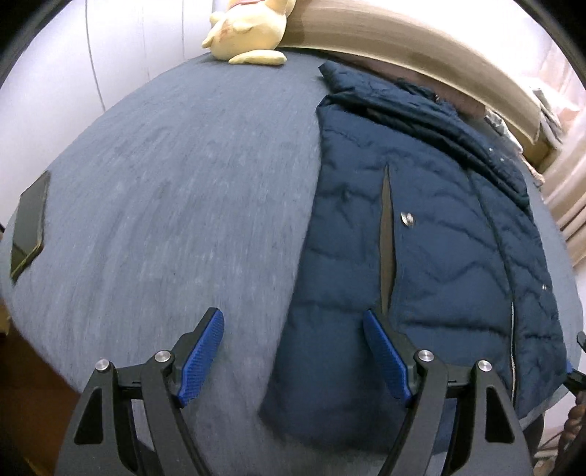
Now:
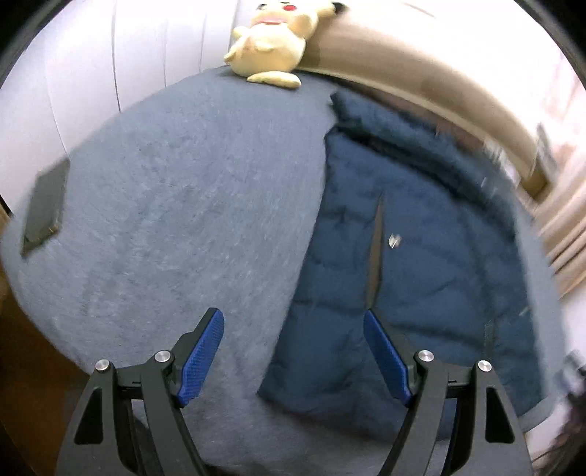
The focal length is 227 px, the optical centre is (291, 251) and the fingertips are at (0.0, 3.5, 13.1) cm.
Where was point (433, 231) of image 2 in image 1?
[445, 205]
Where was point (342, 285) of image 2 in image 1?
[350, 278]
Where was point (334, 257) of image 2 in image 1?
[338, 244]
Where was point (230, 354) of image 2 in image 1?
[224, 368]
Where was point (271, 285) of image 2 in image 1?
[266, 283]
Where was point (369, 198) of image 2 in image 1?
[372, 172]
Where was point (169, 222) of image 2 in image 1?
[146, 223]
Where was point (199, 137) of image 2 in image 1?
[177, 127]
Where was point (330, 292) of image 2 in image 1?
[336, 287]
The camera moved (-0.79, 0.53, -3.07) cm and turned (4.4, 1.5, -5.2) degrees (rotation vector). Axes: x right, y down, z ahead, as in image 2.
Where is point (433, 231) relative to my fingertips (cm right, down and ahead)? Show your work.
In image 1: (445, 205)
Lens distortion: too large to triangulate
Depth by eye ≈ 23.7 cm
Right of the camera ≈ 17.2 cm
Down from the camera ≈ -2.5 cm
From the fingertips = (right, down, depth) − fingertips = (17.2, -2.5, 23.7) − (0.0, 3.5, 13.1) = (17.2, -6.0, 10.6) cm
Is that point where the fingertips would close? no
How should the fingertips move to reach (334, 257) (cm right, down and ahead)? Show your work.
In image 1: (338, 244)
Lens distortion: small
Corrected for the turn = (338, 244) rotated by (-4.4, -1.5, 5.2) degrees = (332, 265)
Disparity in y = 265 − 257 = 8 px, too small to triangulate
Depth by eye ≈ 19.9 cm
Right of the camera = (x − centre x) × depth ÷ focal length = (334 − 291) × 19.9 ÷ 227 = 3.8 cm
Down from the camera = (y − centre y) × depth ÷ focal length = (257 − 251) × 19.9 ÷ 227 = 0.5 cm
From the fingertips = (right, down, depth) − fingertips = (3.8, 0.5, 19.9) − (0.0, 3.5, 13.1) = (3.8, -3.0, 6.8) cm
Is that point where the fingertips would close? no
